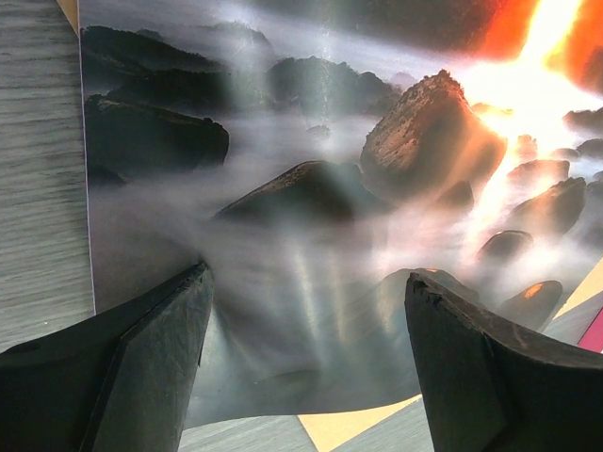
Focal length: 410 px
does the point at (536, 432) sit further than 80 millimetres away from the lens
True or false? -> False
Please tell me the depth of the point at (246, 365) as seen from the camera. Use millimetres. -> Maybe 188 millimetres.
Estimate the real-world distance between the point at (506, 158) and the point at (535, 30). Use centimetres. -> That's roughly 5.3 centimetres.
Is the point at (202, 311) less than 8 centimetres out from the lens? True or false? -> False
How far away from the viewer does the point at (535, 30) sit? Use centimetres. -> It's roughly 14.6 centimetres from the lens.
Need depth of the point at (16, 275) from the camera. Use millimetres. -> It's 123 millimetres away.
